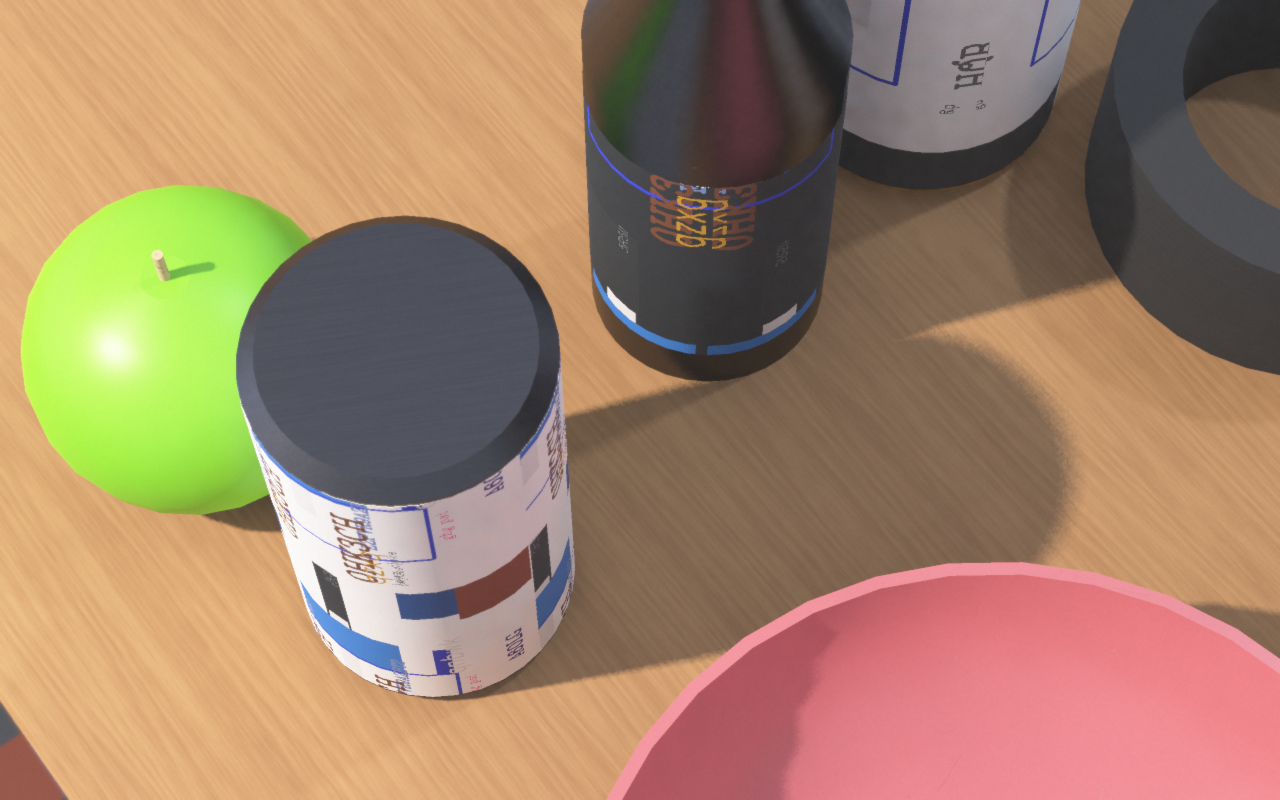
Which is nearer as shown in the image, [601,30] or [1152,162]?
[601,30]

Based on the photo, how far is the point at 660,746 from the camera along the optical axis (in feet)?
1.863

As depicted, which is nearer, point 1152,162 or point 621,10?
point 621,10

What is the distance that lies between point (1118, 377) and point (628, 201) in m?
0.146

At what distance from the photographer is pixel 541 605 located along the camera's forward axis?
600mm

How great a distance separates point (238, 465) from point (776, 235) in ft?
0.441

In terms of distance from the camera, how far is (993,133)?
0.659 m

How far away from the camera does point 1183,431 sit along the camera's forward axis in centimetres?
65.2

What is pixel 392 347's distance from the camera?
526 millimetres

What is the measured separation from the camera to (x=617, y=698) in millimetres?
622

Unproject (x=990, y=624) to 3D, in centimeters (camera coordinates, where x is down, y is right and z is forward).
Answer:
(5.1, 8.0, 59.4)

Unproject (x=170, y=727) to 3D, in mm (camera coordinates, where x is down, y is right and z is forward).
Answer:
(78, -112, 619)

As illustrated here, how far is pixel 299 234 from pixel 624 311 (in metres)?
0.083

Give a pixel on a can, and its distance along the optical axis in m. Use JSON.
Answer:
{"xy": [414, 450], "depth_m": 0.516}

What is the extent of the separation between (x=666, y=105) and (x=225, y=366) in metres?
0.118

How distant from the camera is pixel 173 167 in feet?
2.254

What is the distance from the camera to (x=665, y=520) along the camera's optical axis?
0.642 metres
